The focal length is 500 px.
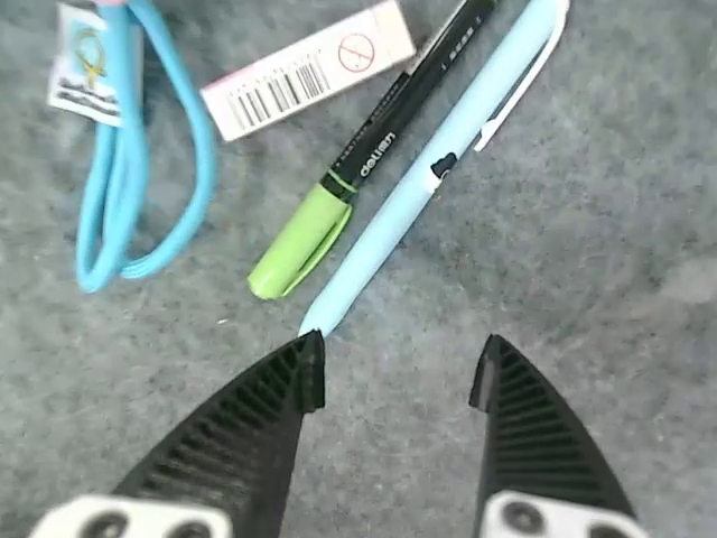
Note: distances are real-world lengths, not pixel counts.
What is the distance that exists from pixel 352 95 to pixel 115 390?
0.132m

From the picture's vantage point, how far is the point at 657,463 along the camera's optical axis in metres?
0.193

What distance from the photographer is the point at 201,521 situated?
72mm

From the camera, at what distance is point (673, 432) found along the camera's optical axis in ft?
0.621

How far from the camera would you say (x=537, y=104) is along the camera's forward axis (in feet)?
0.520

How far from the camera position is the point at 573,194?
0.544ft

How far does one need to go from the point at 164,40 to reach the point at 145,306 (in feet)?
0.279

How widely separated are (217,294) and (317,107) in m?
0.071

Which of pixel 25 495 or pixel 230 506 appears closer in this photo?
pixel 230 506

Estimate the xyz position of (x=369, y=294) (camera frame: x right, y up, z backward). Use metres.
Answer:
(0.000, -0.008, -0.174)

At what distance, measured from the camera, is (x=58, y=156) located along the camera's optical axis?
160 mm

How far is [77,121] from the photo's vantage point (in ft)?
0.518

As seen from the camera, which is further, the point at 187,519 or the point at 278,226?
the point at 278,226

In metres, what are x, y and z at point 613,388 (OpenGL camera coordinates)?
(0.089, -0.043, -0.184)

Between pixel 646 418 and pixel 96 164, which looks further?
pixel 646 418

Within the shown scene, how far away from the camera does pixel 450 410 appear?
0.186 meters

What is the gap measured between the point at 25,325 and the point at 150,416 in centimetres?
5.3

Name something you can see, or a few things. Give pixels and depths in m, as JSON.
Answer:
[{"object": "light blue pen", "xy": [431, 178], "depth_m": 0.155}]
